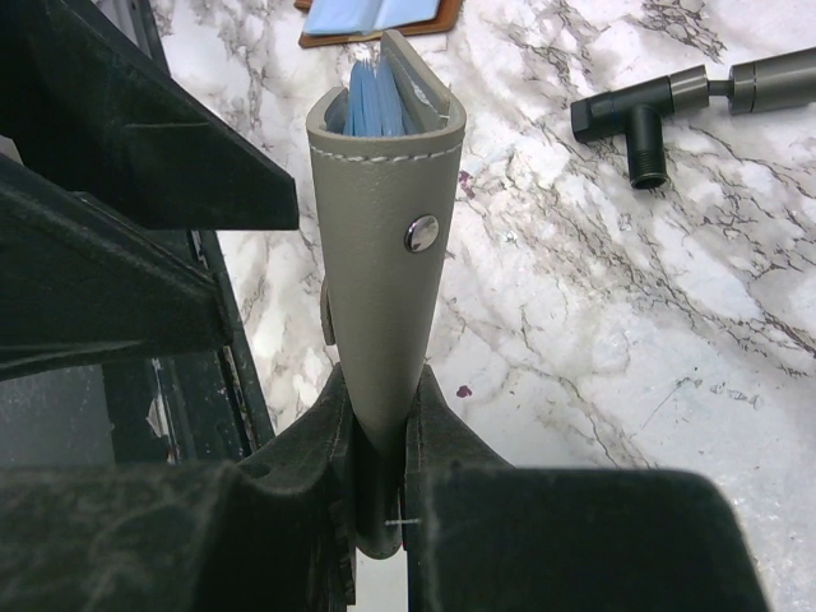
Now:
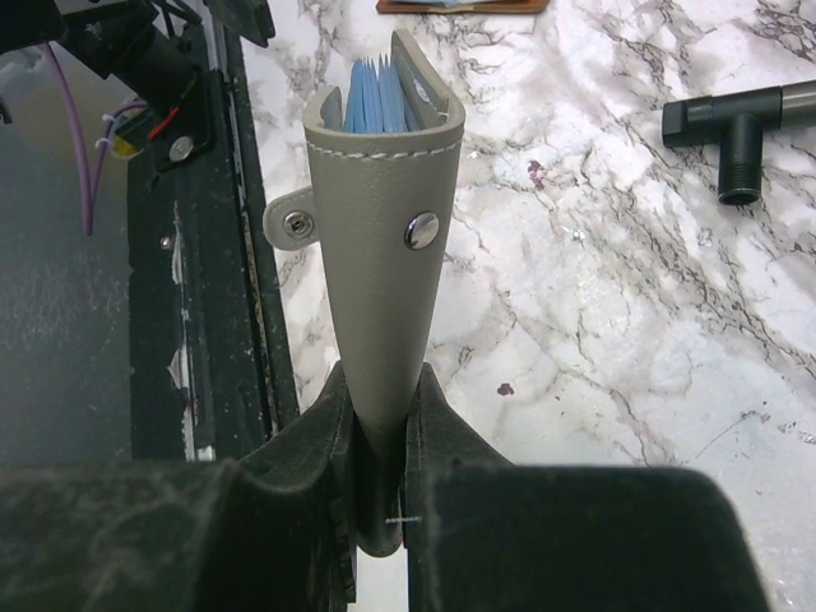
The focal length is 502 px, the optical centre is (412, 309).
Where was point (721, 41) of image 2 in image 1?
[615, 37]
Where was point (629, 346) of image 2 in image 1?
[570, 334]
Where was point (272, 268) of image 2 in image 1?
[234, 307]
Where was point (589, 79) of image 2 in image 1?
[503, 87]
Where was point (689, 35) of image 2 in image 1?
[587, 35]
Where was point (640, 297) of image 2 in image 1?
[575, 287]
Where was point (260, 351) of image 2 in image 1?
[233, 389]
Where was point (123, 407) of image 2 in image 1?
[108, 463]
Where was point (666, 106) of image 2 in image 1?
[572, 105]
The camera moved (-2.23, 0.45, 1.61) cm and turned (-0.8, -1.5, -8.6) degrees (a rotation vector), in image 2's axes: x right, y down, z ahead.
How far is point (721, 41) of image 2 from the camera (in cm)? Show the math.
In image 1: (615, 37)
Lens distortion: small
With the camera's turn undone = (615, 37) rotated by (0.8, 1.5, 8.6) degrees = (672, 60)
Shift in x = 672 - 721 = -49 px
Pixels from centre = 672 - 412 = 260 px
Depth = (focal length * move right - pixels from centre * move ahead) / shift = (502 * (-2.23) - 260 * 1.61) / (-49) = (-1119.46 - 418.6) / (-49) = -1538.06 / (-49) = 31.4 cm
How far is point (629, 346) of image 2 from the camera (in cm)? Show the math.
In image 1: (570, 334)
Lens distortion: small
With the camera's turn undone = (570, 334) rotated by (0.8, 1.5, 8.6) degrees = (579, 352)
Shift in x = 579 - 629 = -50 px
Pixels from centre = 579 - 412 = 167 px
Depth = (focal length * move right - pixels from centre * move ahead) / shift = (502 * (-2.23) - 167 * 1.61) / (-50) = (-1119.46 - 268.87) / (-50) = -1388.33 / (-50) = 27.8 cm
